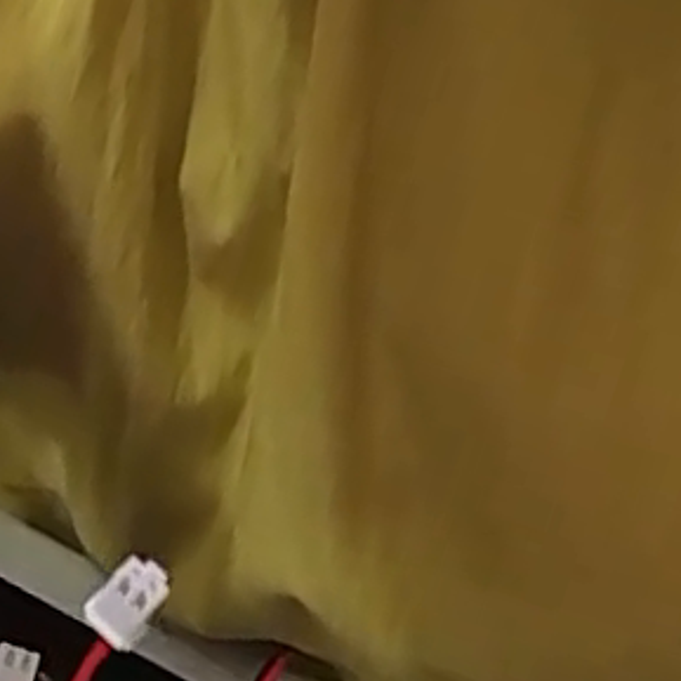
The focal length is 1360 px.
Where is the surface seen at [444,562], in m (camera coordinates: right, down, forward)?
(0.015, 0.032, 0.197)

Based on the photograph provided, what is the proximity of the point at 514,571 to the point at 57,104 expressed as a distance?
91 millimetres

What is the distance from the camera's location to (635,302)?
0.17 m

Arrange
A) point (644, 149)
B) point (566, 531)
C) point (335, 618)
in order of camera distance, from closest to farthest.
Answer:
point (644, 149)
point (566, 531)
point (335, 618)

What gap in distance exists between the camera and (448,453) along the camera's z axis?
0.614ft

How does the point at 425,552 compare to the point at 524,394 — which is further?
the point at 425,552

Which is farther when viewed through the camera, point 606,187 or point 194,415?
point 194,415

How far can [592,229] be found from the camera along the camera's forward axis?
0.17 meters

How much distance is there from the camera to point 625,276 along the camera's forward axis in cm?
16.6

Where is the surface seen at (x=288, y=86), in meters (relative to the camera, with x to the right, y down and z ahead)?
(-0.007, -0.033, 0.185)

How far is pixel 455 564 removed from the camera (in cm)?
19.7

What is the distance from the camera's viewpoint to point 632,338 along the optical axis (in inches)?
6.62

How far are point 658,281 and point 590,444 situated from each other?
0.079 ft

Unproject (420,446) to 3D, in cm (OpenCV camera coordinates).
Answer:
(1.1, 1.5, 18.9)

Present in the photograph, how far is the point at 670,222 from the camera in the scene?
16.2cm

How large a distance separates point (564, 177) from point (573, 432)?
3.3cm

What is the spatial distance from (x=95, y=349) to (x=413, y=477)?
60 millimetres

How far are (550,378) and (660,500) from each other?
2.2cm

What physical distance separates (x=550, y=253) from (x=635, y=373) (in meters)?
0.02

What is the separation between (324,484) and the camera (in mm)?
201

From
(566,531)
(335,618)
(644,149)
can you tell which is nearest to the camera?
(644,149)

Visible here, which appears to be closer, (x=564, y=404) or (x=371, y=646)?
(x=564, y=404)

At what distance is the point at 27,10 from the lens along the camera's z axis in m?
0.18
